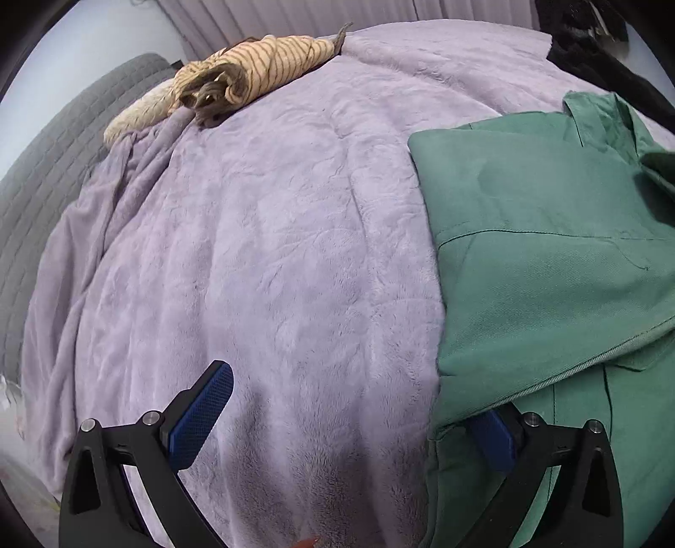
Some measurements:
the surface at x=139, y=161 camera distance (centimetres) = 37.1
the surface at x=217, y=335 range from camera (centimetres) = 13.0
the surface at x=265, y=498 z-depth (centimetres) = 8.1
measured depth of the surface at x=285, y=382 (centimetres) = 10.6
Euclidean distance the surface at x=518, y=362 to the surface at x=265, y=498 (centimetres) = 11.4
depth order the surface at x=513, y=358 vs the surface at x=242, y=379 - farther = surface at x=242, y=379
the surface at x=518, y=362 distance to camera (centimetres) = 6.8
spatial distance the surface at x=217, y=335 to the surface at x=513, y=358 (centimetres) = 13.9
